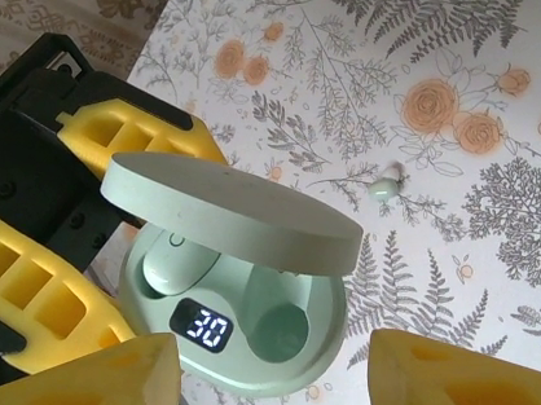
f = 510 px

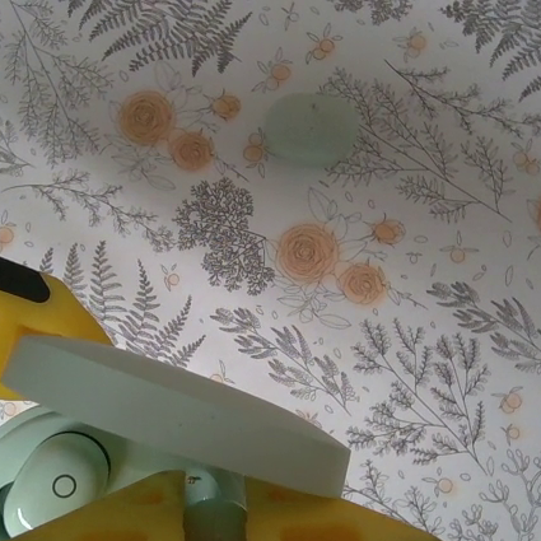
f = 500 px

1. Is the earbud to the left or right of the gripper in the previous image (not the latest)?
Left
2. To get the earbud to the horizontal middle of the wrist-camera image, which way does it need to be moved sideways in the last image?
Right
